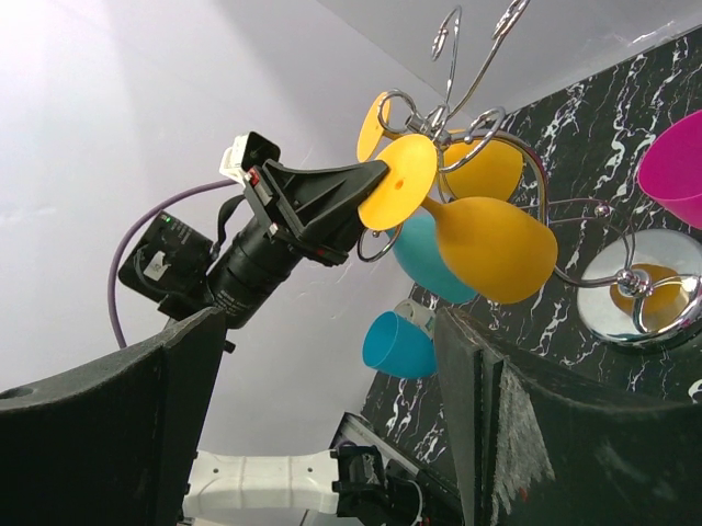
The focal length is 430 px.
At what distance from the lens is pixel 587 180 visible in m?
0.63

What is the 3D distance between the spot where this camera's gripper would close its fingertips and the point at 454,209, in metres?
0.22

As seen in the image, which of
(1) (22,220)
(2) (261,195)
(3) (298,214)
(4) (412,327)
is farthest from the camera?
(1) (22,220)

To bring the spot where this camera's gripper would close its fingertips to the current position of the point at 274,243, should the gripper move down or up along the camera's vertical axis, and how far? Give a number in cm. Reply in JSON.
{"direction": "up", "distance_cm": 3.6}

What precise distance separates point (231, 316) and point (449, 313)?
11.24 inches

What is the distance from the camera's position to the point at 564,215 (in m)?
0.64

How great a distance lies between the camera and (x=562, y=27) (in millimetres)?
709

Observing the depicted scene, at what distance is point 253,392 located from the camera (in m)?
0.83

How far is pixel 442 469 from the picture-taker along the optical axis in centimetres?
61.5

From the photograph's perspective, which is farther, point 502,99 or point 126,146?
point 502,99

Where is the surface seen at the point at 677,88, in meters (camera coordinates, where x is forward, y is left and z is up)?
(0.567, -0.433, 0.238)

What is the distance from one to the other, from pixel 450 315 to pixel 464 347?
2.1 centimetres

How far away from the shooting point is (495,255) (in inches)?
13.41

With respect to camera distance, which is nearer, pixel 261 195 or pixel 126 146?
pixel 261 195

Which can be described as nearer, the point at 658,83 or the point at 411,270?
the point at 411,270

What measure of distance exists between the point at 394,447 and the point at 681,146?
1.925ft

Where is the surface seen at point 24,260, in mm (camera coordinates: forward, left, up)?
(688, 528, 11)

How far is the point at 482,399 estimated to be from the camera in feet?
0.32

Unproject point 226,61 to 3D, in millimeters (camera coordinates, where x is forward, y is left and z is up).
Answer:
(806, 236, 386)

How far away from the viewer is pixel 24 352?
0.69 meters

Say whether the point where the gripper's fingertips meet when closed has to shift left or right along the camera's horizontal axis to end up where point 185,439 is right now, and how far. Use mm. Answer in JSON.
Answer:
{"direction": "left", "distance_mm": 36}

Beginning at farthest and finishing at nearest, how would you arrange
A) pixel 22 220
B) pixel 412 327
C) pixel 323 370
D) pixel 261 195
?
pixel 323 370 > pixel 22 220 > pixel 412 327 > pixel 261 195

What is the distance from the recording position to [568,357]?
20.51 inches

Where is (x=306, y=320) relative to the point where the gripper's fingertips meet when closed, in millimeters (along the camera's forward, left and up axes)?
(722, 83, -91)

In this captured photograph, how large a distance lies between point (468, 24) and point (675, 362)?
0.66 meters

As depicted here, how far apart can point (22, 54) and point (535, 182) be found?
861 mm

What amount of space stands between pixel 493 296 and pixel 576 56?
60.5 cm
